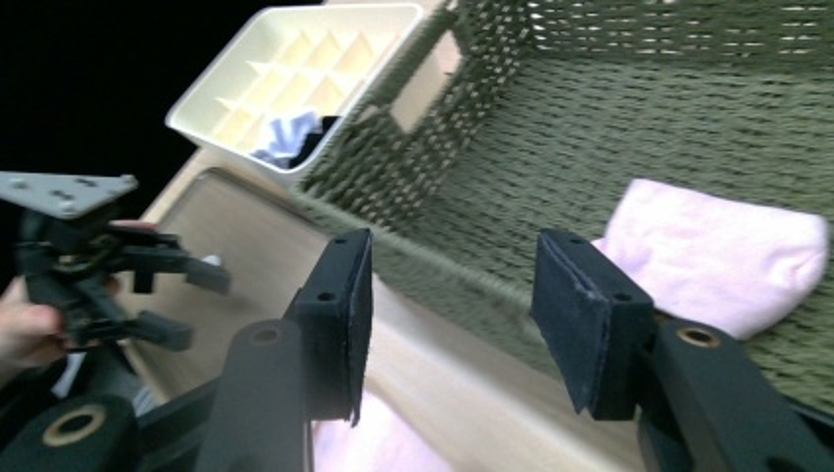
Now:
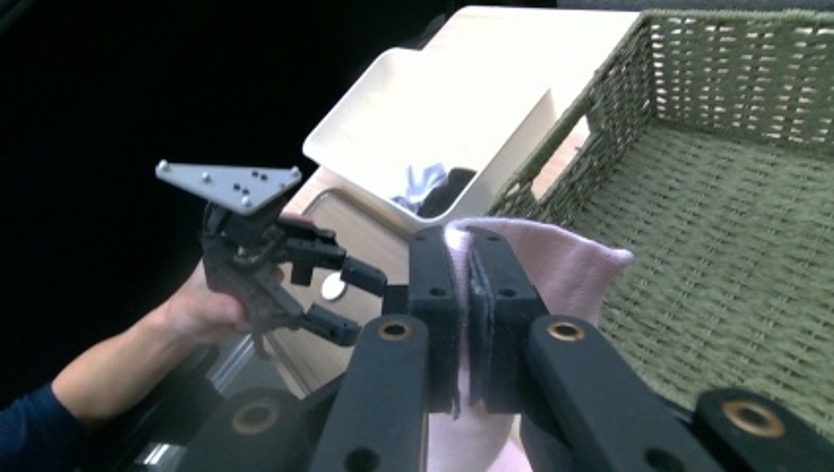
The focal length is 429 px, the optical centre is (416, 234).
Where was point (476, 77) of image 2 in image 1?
[354, 27]
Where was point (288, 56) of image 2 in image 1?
[186, 51]
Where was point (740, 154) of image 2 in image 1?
[619, 73]
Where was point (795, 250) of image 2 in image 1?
[676, 159]
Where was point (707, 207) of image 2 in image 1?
[590, 129]
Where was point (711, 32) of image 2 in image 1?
out of view
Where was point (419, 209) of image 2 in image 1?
[290, 164]
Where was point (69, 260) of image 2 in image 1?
out of view
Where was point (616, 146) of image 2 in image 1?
[496, 77]
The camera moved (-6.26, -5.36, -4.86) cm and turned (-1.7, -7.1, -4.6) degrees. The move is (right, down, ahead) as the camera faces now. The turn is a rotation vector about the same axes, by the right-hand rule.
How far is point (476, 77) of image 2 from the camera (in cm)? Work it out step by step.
Match in image 1: (354, 27)
Lens distortion: small
With the camera's turn undone = (354, 27) rotated by (1.7, 7.1, 4.6) degrees = (424, 11)
Parallax in y = 11 − 77 = -66 px
Pixels from centre = 11 − 234 = -223 px
Depth = (focal length × move down − pixels from centre × move ahead) ÷ parallax = (429 × (-5.36) − (-223) × (-4.86)) ÷ (-66) = (-2299.44 − 1083.78) ÷ (-66) = -3383.22 ÷ (-66) = 51.3 cm
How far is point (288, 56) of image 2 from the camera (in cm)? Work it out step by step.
Match in image 1: (186, 51)
Lens distortion: small
With the camera's turn undone = (186, 51) rotated by (1.7, 7.1, 4.6) degrees = (263, 31)
Parallax in x = 263 − 288 = -25 px
Pixels from centre = 263 − 416 = -153 px
Depth = (focal length × move right − pixels from centre × move ahead) ÷ parallax = (429 × (-6.26) − (-153) × (-4.86)) ÷ (-25) = (-2685.54 − 743.58) ÷ (-25) = -3429.12 ÷ (-25) = 137.2 cm
